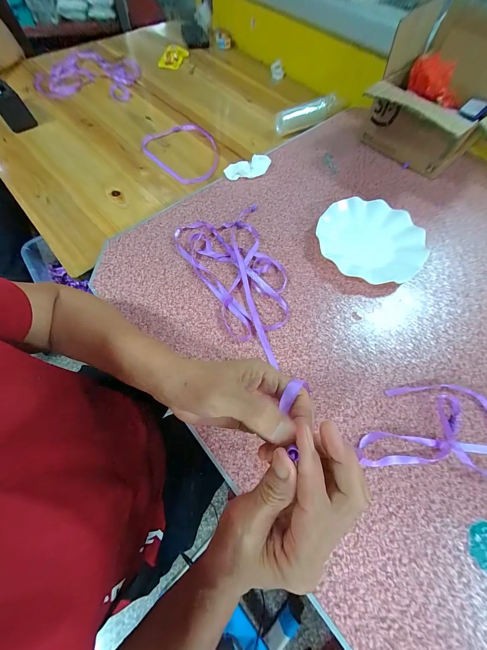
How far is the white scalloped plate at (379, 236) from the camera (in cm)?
40.8
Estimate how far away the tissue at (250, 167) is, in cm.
49.2
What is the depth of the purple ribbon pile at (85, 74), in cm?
73.3
